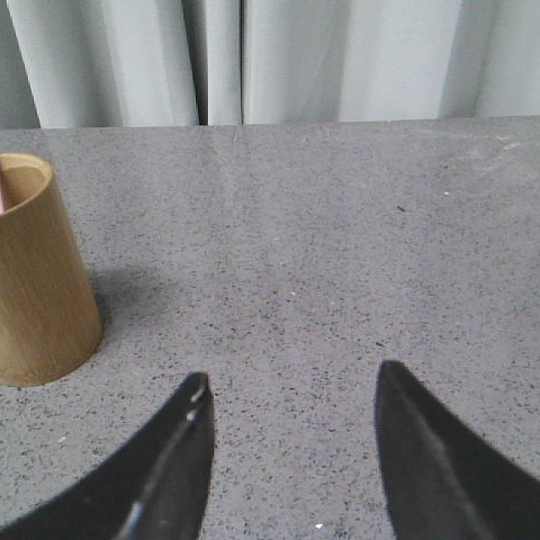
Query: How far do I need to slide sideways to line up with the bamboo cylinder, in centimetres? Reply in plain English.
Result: The off-center distance of the bamboo cylinder from the gripper centerline is 15.8 cm to the left.
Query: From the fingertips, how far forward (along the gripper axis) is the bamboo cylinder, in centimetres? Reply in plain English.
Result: Counting only the direction the gripper points, the bamboo cylinder is ahead of the jaw tips by 18.4 cm.
